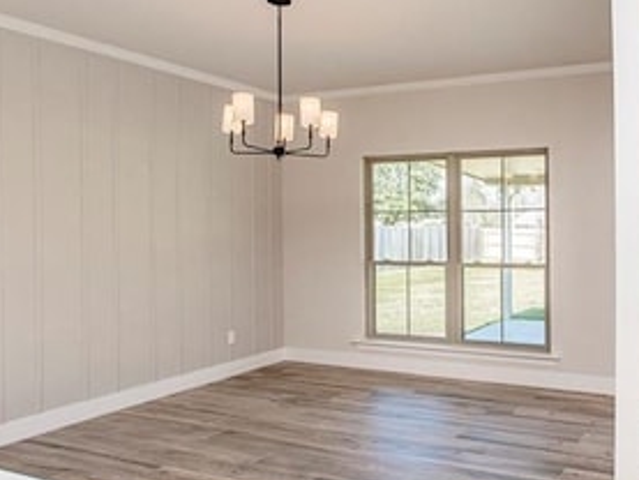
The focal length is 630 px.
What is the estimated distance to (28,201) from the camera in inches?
187

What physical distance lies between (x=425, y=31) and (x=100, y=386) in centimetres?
348

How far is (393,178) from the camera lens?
242 inches

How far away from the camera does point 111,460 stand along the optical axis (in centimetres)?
410

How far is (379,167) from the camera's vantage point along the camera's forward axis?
623 centimetres

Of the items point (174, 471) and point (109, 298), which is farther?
point (109, 298)

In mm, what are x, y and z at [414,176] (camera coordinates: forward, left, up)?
(6002, -941, 612)

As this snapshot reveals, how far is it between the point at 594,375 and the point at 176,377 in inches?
136

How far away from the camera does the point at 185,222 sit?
5762 millimetres

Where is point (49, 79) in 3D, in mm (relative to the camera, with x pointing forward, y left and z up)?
(4845, 1740, 1100)

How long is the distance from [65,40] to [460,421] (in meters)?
3.81

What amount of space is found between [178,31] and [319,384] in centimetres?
300

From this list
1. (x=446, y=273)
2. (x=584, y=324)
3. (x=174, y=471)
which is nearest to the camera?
(x=174, y=471)

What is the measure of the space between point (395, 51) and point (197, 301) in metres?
2.73

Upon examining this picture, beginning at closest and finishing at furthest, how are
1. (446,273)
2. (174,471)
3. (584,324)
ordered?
(174,471) < (584,324) < (446,273)

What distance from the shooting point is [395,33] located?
440 centimetres

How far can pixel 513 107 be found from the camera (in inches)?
208

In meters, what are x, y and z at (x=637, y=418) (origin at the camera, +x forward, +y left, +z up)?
(2.52, -1.38, -0.78)

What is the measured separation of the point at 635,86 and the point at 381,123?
145 inches

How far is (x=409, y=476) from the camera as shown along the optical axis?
3.46 meters

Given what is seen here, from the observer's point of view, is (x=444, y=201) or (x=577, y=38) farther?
(x=444, y=201)

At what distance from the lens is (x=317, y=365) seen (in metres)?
6.39
